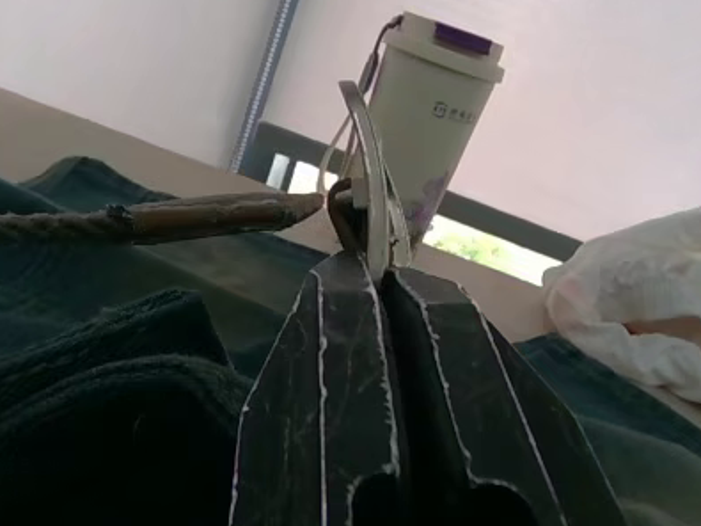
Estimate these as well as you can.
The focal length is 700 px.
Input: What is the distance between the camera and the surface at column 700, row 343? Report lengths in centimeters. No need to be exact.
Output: 50
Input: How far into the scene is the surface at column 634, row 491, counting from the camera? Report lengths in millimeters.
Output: 342
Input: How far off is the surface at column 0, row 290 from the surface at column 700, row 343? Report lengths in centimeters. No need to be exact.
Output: 45
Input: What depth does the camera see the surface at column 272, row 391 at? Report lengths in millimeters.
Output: 68
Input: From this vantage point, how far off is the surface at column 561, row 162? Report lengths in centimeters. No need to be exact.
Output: 77
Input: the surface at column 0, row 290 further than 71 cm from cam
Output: No.
